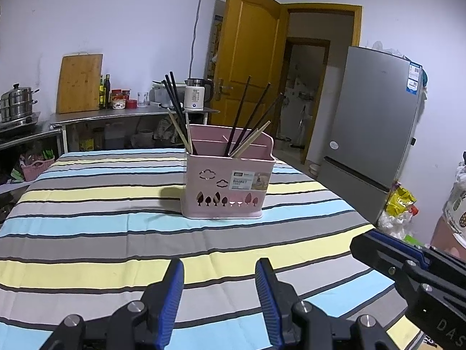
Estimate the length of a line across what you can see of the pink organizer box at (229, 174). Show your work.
Actual span ≈ 13.7 cm
Edge pixels: (186, 170), (269, 179)
Apparent span = √((269 − 186)² + (179 − 170)²) = 83 px
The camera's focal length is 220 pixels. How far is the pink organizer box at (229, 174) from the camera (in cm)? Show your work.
Depth = focal length × actual span / apparent span = 220 × 13.7 / 83 = 36.3 cm
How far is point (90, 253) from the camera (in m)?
0.261
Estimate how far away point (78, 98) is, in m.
1.194
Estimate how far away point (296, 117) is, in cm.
382.2
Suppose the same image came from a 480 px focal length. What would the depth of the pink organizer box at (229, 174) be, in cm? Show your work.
Depth = focal length × actual span / apparent span = 480 × 13.7 / 83 = 79.2 cm
